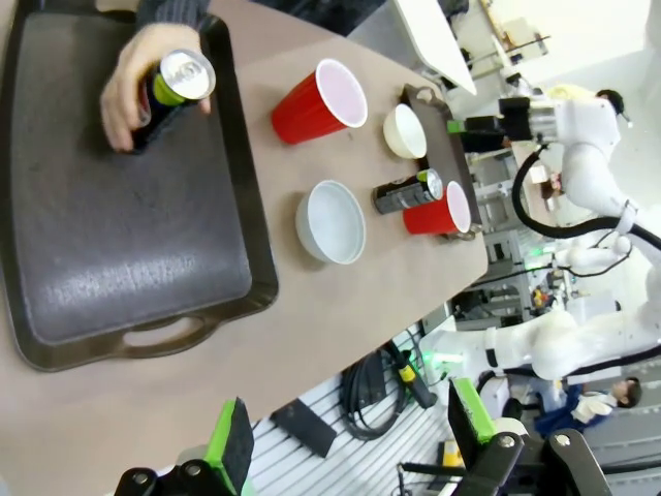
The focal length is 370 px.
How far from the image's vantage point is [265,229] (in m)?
0.426

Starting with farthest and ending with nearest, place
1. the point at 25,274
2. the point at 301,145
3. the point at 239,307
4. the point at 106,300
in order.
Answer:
the point at 301,145, the point at 239,307, the point at 106,300, the point at 25,274

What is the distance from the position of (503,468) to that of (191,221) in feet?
1.216

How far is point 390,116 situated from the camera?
2.313 ft

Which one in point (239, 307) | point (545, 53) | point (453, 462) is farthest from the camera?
point (545, 53)

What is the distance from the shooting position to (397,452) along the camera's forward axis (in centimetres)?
84.4

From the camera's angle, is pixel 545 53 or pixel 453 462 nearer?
pixel 453 462

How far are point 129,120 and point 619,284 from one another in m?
5.168

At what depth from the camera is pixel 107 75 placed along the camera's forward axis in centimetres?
32.5

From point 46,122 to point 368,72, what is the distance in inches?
25.99

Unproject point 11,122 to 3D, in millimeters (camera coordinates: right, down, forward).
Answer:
(-285, -122, 241)

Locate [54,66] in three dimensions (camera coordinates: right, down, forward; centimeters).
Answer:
(-27.4, -19.3, 27.5)

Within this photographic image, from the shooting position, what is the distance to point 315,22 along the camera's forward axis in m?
0.653

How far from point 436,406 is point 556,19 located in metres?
5.425

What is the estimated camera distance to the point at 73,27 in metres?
0.291

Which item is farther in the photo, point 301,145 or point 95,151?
point 301,145

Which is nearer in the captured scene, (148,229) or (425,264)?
(148,229)

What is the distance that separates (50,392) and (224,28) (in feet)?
1.512

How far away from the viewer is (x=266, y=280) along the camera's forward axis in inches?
16.92

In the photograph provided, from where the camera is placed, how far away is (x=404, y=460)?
85.7 cm

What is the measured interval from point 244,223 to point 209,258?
0.210 feet

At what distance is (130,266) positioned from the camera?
32.5 cm

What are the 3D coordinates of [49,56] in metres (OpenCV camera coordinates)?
(-0.281, -0.205, 0.269)
